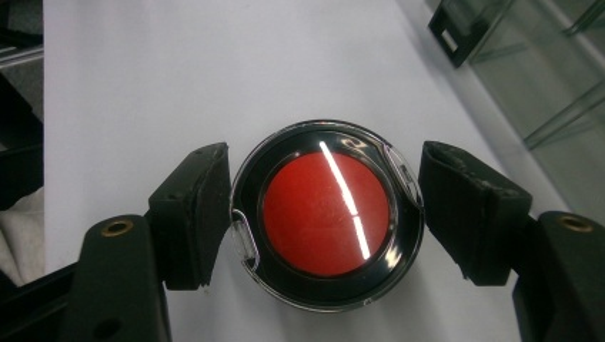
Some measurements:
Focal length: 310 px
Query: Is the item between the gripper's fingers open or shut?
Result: It is shut, with its clear lid closed.
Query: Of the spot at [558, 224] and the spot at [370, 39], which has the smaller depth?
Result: the spot at [558, 224]
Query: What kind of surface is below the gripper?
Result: It is a plain, flat white surface, like a tabletop.
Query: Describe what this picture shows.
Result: Two black gripper fingers are on either side of a round black case with a clear lid and a red center, seen from above over a white surface.
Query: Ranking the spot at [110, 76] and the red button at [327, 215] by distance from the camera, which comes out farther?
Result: the spot at [110, 76]
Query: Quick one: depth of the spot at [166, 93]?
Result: 147 mm
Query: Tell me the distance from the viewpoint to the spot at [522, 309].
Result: 65 mm
